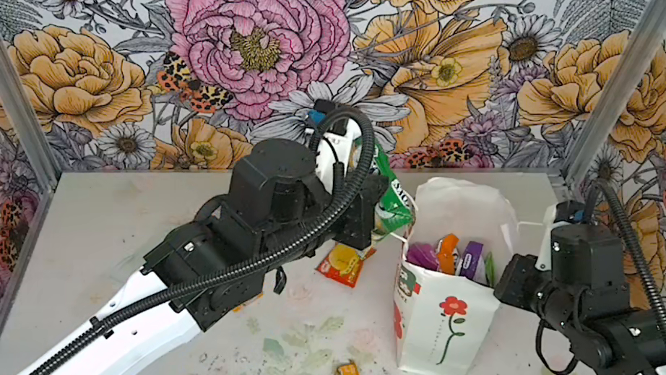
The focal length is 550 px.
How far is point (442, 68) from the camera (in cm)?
107.3
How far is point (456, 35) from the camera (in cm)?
101.7
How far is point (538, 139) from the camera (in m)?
1.22
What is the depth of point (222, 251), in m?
0.48
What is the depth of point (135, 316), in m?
0.43
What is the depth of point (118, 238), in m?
1.11
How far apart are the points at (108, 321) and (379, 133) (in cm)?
88.1
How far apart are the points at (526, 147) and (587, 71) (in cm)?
20.6
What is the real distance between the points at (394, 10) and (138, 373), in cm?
79.0
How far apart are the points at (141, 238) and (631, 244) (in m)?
0.87
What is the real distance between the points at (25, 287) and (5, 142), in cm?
29.0
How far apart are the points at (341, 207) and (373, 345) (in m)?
0.63
